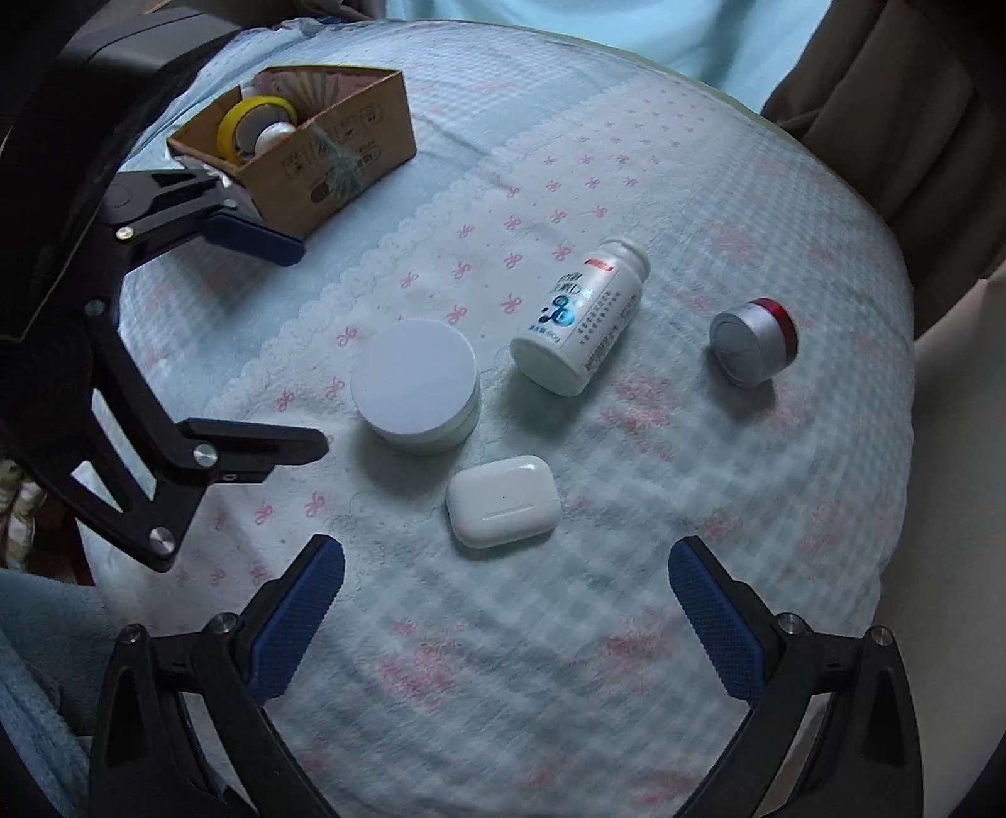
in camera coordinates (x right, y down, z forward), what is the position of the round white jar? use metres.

(-0.043, -0.022, 0.186)

